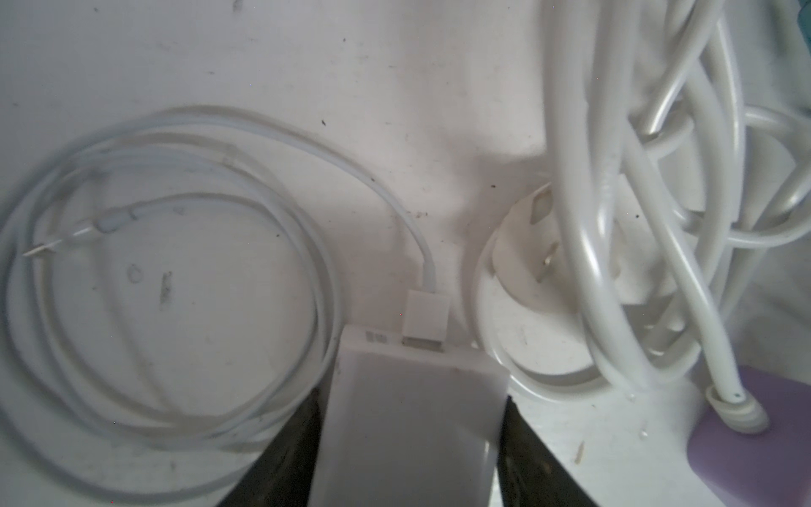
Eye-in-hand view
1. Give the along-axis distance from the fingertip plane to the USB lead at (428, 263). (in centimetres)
2.9 centimetres.
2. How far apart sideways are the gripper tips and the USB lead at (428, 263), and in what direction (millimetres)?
It comes to 10 millimetres to the right.
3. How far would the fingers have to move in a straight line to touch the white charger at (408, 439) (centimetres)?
roughly 2.1 centimetres
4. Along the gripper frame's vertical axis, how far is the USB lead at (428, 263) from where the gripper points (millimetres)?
The gripper should go 36 millimetres up.
